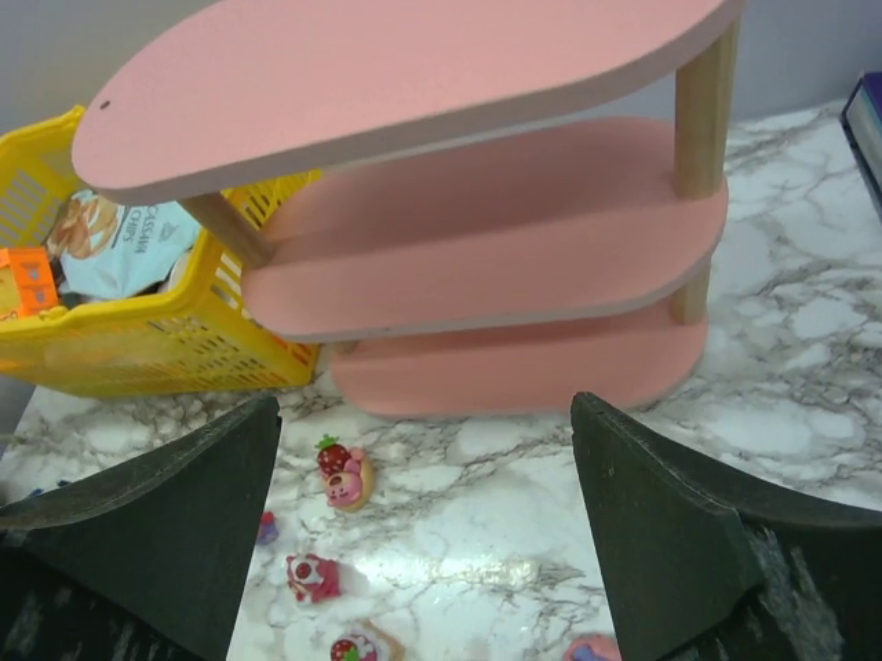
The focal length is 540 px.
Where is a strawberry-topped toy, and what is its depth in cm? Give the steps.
Position in the image: (347, 471)
Edges: (338, 439), (356, 510)
Size in pixels = √((356 - 338)² + (510 - 439)²) = 73 px
True size ≈ 7.2 cm
Depth = focal length × true size / size in pixels = 540 × 7.2 / 73 = 53.3 cm
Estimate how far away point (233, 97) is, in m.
0.306
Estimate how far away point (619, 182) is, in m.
0.392
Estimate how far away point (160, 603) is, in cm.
8.6
